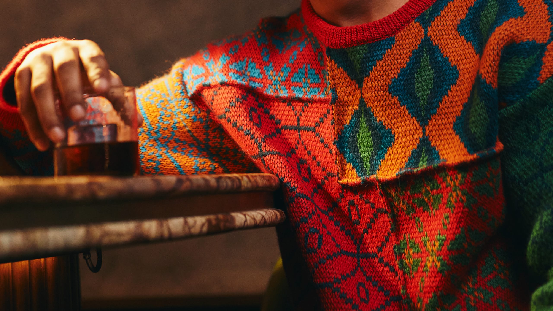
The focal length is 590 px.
the drinking glass at (101, 136) depth from viewpoint: 584 mm
pixel (110, 170) depth (from camera): 572 mm
3D distance between the drinking glass at (101, 136) and pixel (431, 164): 403 mm
straight-line distance pixel (519, 40) to pixel (110, 170): 514 mm
depth of pixel (431, 164): 740 mm
viewer distance to pixel (480, 136): 718 mm
